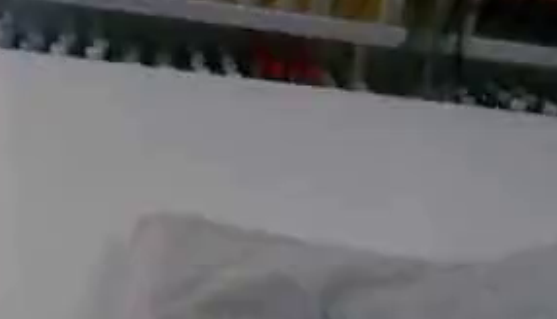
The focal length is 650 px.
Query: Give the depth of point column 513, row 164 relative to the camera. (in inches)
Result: It's about 19.5 in away.
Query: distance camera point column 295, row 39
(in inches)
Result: Maybe 59.6 in.
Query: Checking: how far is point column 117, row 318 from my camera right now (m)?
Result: Approximately 0.239 m.
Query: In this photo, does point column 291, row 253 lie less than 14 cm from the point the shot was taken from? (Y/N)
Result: N
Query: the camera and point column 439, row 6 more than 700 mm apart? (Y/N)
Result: Y
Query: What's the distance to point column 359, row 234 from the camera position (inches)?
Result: Estimated at 13.6 in.
